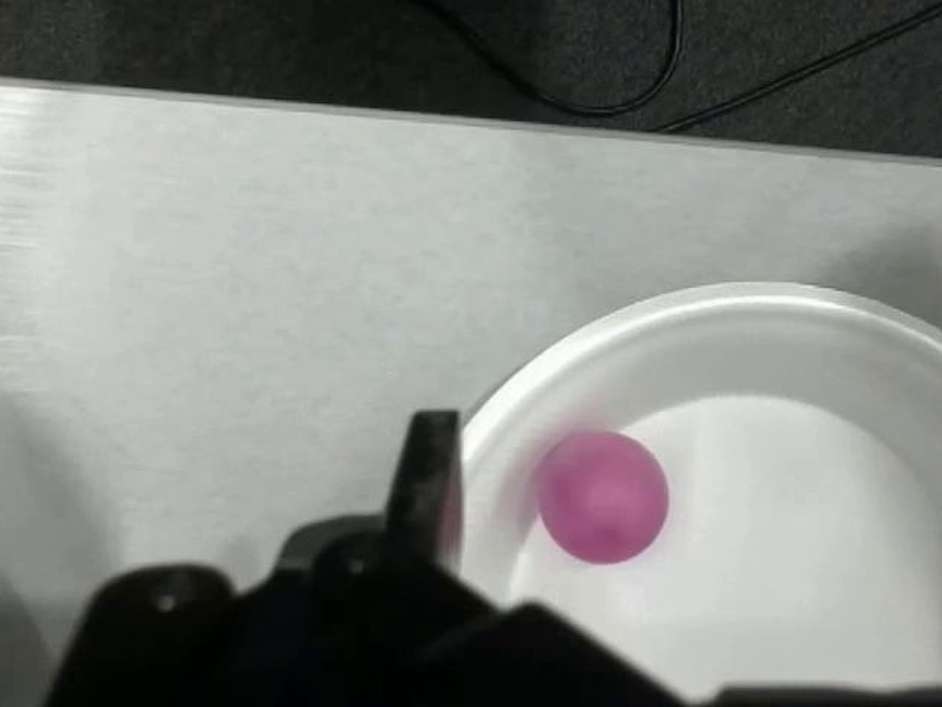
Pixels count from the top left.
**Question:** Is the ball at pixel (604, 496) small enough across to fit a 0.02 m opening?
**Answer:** No

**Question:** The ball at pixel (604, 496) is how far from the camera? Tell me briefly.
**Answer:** The camera is separated from the ball at pixel (604, 496) by 0.318 m.

